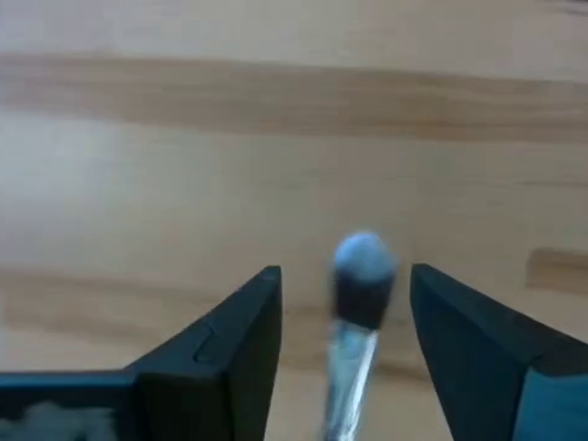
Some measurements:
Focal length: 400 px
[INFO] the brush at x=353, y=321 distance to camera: 5.4 inches.
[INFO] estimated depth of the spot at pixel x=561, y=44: 4.0 inches.
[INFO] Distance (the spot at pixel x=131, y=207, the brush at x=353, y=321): 3.4 inches.
